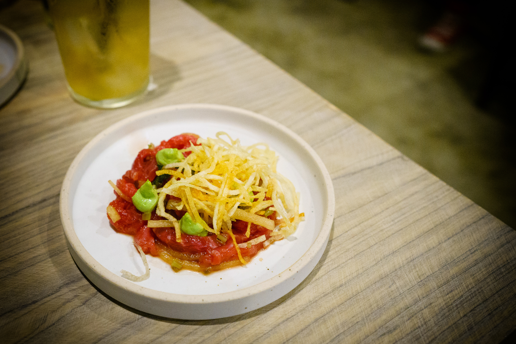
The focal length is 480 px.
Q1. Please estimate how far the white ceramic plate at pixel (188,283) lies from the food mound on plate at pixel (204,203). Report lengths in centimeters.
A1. About 5.8 cm.

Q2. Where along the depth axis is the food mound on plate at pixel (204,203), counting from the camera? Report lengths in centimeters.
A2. About 34.1 cm.

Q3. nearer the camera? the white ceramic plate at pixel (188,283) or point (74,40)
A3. The white ceramic plate at pixel (188,283).

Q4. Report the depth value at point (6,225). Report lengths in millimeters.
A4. About 360 mm.

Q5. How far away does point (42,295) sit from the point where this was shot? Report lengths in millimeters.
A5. About 320 mm.

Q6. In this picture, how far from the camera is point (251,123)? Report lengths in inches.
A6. About 16.9 in.

